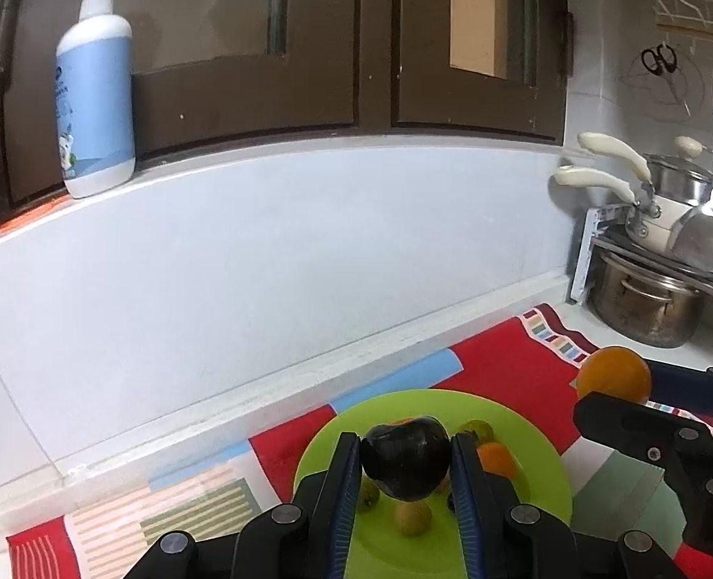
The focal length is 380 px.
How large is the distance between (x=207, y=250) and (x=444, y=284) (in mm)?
255

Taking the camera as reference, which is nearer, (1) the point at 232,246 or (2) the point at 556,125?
(1) the point at 232,246

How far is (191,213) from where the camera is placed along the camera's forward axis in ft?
0.814

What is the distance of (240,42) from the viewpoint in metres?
0.280

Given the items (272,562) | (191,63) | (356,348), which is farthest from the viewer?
(356,348)

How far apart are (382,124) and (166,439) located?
1.197 feet

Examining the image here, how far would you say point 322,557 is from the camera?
6.2 centimetres

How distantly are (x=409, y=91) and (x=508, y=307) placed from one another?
0.978 ft

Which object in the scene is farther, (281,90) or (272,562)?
(281,90)

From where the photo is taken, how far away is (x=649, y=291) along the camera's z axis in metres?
0.404

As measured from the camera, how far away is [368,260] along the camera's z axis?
34.6 cm

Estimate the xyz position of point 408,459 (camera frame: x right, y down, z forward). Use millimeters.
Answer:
(14, 49, 100)

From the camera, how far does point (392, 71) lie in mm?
358

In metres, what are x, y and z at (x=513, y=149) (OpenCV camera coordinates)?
(0.174, -0.168, 0.393)

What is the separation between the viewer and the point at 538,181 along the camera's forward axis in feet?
1.438

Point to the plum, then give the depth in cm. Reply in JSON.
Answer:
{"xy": [407, 464], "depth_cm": 10.0}

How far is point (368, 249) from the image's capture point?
34.2 cm

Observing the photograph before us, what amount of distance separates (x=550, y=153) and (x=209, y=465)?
533mm
